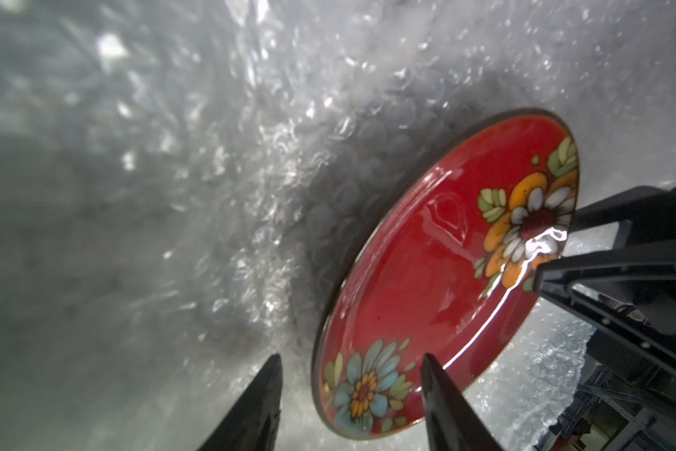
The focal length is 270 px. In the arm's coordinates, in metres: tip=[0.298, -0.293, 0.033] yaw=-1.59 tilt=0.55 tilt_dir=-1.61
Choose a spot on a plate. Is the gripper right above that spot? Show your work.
Plate: pixel (349, 357)
Going straight down, the gripper lands at: (336, 349)
Error right in the image ≈ 0.007 m
Error up in the image ≈ -0.012 m
Image right, in the arm's axes = (cos(yaw), sin(yaw)) = (cos(-1.59), sin(-1.59)) = (-0.019, -1.000)
Image up, in the arm's axes = (-sin(yaw), cos(yaw)) = (1.000, -0.019)
Move = error right * image right + error up * image up = 0.007 * (-0.019, -1.000) + (-0.012) * (1.000, -0.019) = (-0.012, -0.007) m
Goal = tip + move = (0.298, -0.293) + (-0.012, -0.007) = (0.286, -0.300) m
Distance to move = sqrt((-0.012)^2 + (-0.007)^2) = 0.014 m
Lined up (within 0.02 m)? 0.014 < 0.02, so yes
